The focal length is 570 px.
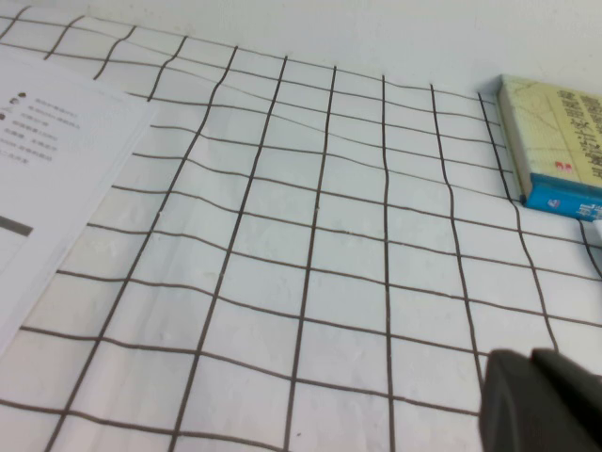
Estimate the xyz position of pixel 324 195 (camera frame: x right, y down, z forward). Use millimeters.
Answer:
(17, -30, 399)

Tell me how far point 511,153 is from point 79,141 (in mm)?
337

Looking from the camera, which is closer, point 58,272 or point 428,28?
point 58,272

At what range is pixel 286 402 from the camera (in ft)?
0.890

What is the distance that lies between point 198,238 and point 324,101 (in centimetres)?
21.8

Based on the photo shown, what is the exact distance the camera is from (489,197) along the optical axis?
432mm

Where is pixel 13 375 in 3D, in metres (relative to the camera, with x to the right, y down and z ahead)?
(-0.128, 0.061, 0.258)

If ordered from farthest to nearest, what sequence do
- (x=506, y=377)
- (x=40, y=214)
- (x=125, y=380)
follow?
(x=40, y=214) → (x=125, y=380) → (x=506, y=377)

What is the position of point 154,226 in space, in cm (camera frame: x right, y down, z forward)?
(-8.7, -0.7, 34.5)

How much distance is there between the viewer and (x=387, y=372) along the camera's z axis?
29.5 centimetres

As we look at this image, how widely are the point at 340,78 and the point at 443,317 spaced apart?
29.1 centimetres

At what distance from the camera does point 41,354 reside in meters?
0.268

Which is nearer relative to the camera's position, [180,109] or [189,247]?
[189,247]

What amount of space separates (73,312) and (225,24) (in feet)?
1.147

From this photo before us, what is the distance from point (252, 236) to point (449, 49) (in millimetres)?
306

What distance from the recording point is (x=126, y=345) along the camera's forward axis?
27.9 centimetres

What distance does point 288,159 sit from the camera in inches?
16.68

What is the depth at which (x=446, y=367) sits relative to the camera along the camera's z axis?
30.4 centimetres

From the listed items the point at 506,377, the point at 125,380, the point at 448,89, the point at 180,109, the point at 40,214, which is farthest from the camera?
the point at 448,89

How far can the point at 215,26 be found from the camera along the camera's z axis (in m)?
0.543

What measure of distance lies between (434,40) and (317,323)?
34.0 cm

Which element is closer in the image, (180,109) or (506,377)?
(506,377)

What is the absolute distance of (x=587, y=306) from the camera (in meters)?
0.359
